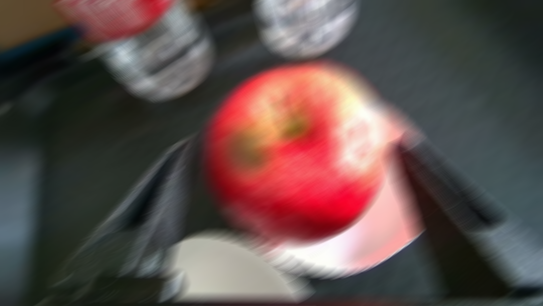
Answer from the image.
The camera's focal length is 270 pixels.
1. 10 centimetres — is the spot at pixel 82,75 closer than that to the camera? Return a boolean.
False
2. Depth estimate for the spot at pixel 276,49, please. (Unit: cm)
22.3 centimetres.
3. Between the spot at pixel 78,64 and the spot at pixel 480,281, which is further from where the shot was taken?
The spot at pixel 78,64.
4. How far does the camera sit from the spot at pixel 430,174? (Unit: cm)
9.3 centimetres.
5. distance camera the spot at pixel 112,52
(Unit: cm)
17.8 centimetres.
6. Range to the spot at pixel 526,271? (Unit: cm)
6.1 centimetres.
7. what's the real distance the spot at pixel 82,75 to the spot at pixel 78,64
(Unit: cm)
1.0 centimetres.
